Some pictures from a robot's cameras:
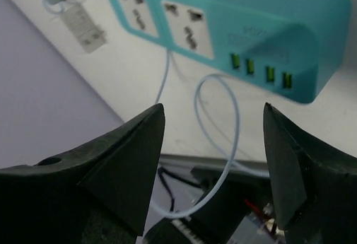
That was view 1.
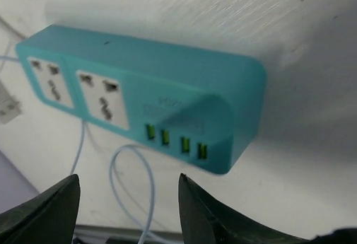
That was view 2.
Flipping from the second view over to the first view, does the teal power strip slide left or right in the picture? right
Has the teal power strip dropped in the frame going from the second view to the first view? no
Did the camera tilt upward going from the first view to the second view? yes
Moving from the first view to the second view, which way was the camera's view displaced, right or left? right
